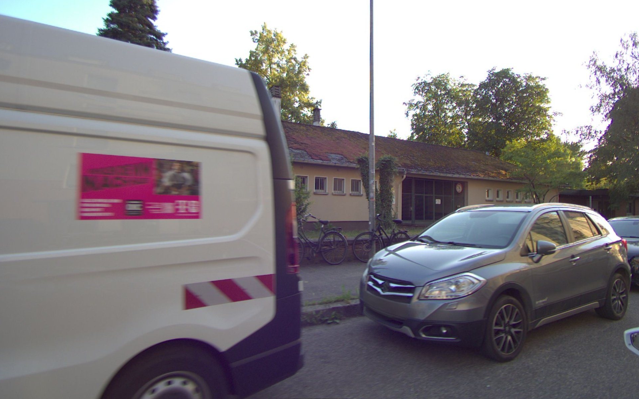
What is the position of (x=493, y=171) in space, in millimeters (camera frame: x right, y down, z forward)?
(12794, -1974, 24075)

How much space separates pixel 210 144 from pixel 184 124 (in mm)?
184

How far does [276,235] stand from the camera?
2.25 meters

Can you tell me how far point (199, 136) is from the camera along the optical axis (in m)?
2.04

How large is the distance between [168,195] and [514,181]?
91.4 feet

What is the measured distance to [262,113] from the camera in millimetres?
2239

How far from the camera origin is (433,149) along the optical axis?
25.2 metres

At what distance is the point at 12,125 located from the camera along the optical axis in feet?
5.19

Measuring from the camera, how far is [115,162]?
1.80 m

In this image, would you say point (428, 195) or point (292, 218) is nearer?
point (292, 218)

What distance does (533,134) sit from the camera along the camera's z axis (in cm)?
3099

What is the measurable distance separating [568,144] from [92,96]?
29.2 m

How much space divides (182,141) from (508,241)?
3.52 meters

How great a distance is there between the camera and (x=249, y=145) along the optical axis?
2.20m

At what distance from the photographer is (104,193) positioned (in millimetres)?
1759

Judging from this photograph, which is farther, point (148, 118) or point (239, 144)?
point (239, 144)

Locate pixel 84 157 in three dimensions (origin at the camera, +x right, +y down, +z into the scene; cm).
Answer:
(-124, -21, 174)

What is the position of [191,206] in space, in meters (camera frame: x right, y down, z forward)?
(-0.77, 0.04, 1.97)

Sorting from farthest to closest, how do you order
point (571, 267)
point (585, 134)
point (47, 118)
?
point (585, 134)
point (571, 267)
point (47, 118)

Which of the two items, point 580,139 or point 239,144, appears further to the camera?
point 580,139

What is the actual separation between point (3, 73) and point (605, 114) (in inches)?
1120

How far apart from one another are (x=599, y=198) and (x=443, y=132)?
2013 centimetres

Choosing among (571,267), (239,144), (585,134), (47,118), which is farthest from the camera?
(585,134)
